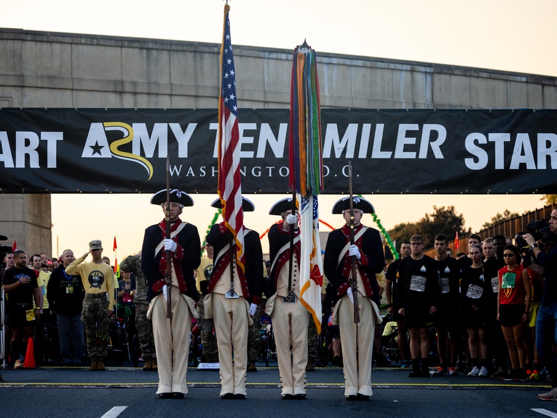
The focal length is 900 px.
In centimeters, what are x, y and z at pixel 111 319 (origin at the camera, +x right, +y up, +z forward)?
(-289, -190, 1560)

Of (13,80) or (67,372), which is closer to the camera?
(67,372)

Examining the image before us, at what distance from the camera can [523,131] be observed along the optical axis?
14.5 metres

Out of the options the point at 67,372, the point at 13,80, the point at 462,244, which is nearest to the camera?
the point at 67,372

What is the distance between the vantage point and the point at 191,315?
10.2 metres

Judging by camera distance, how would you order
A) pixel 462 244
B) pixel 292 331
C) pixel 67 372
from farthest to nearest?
pixel 462 244
pixel 67 372
pixel 292 331

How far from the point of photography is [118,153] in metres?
14.1

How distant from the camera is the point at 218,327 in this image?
32.7 feet

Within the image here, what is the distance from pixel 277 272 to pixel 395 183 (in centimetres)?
477

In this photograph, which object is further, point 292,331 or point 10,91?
point 10,91

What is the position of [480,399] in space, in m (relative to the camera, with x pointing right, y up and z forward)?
(2.19, -2.07, 9.85)

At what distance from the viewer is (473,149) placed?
47.2 ft

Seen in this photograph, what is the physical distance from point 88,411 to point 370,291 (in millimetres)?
3378

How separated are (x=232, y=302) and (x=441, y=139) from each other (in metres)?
5.81

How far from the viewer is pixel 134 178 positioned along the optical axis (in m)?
14.1

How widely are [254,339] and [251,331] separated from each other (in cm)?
15

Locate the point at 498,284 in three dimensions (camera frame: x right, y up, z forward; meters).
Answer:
(3.07, -1.05, 12.66)

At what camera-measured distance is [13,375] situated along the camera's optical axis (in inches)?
509

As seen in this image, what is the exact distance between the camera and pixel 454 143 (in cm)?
1441

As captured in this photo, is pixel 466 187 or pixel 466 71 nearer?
pixel 466 187

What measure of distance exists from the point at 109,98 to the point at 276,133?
10145 millimetres

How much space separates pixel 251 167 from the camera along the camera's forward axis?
14.3 metres

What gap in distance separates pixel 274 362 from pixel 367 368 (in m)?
6.63
